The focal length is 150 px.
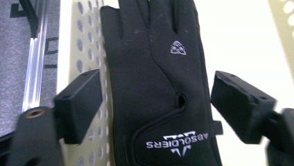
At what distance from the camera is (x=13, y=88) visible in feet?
2.259

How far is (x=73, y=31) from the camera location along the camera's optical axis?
0.308ft

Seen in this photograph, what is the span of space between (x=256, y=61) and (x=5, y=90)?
93.8 cm

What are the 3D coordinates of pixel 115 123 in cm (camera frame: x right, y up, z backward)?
(-2.7, -3.4, -12.6)

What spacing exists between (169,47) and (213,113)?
7.4 centimetres

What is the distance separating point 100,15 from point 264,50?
179 mm

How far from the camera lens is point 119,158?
4.47 inches

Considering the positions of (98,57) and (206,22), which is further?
(206,22)

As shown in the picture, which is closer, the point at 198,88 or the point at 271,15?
the point at 198,88

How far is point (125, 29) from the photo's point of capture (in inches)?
5.44

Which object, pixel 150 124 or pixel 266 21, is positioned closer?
pixel 150 124

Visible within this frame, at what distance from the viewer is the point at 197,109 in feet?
0.409

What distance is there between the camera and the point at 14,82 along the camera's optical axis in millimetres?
694

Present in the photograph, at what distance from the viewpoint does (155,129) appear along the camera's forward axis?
116mm

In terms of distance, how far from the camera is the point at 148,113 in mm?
121

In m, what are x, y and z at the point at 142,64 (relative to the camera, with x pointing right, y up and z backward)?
(-0.004, 0.017, -0.131)

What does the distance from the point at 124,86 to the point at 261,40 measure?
160 millimetres
